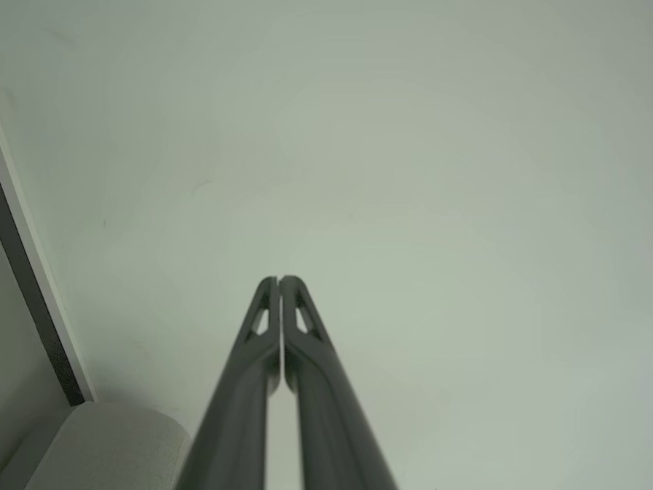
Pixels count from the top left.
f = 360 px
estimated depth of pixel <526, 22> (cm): 50.3
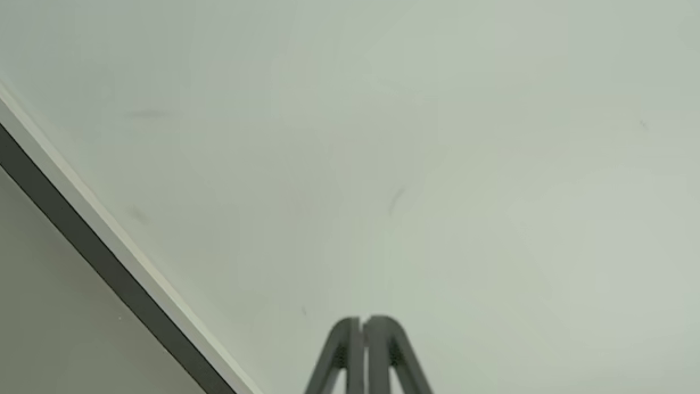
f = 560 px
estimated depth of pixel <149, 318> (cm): 70.2
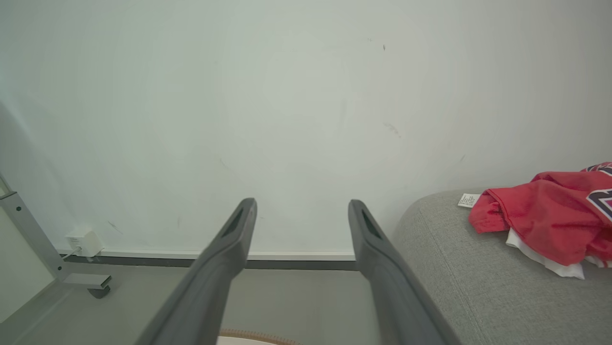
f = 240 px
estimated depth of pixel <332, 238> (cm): 69.6
